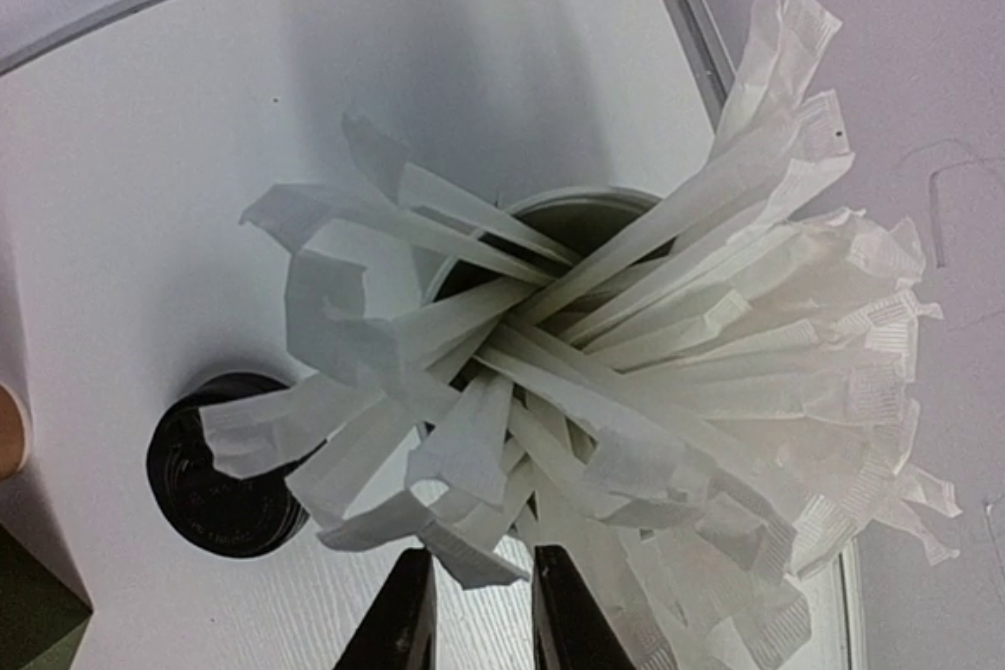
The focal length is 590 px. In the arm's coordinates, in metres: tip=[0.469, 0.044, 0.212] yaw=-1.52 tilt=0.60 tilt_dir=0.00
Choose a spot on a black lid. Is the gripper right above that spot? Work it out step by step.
Black lid: at (206, 486)
Going straight down, the gripper lands at: (484, 573)
Error right in the image ≈ -0.133 m
Error up in the image ≈ -0.028 m (as if seen from straight overhead; perspective puts the point's pixel above the landing spot)
Image right, in the arm's axes = (cos(yaw), sin(yaw)) = (cos(-1.52), sin(-1.52)) = (0.051, -0.999)
Image up, in the arm's axes = (-sin(yaw), cos(yaw)) = (0.999, 0.051)
Move = error right * image right + error up * image up = -0.133 * (0.051, -0.999) + (-0.028) * (0.999, 0.051) = (-0.035, 0.131) m
New position = tip + move = (0.469, 0.044) + (-0.035, 0.131) = (0.434, 0.175) m
Distance to move = sqrt((-0.035)^2 + 0.131^2) = 0.136 m
Lined up (within 0.02 m)? 0.136 >= 0.02, so no
